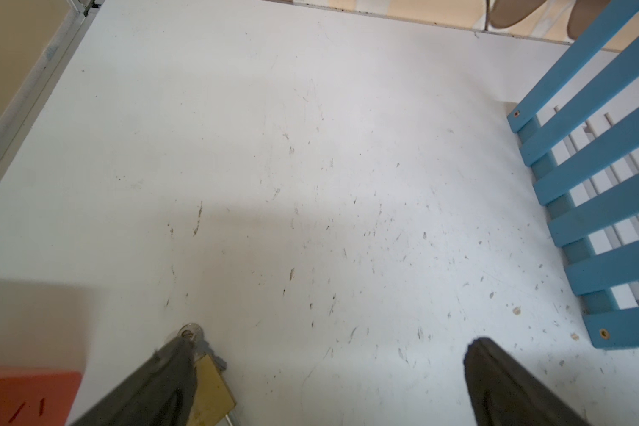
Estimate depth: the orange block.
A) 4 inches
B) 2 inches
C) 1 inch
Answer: A
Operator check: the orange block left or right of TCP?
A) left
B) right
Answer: A
